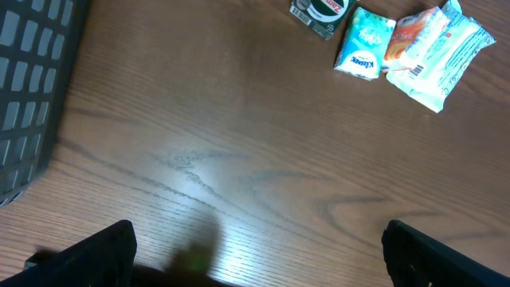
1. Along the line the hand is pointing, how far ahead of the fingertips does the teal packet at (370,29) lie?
27.3 centimeters.
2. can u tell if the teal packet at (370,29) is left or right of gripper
Right for the teal packet at (370,29).
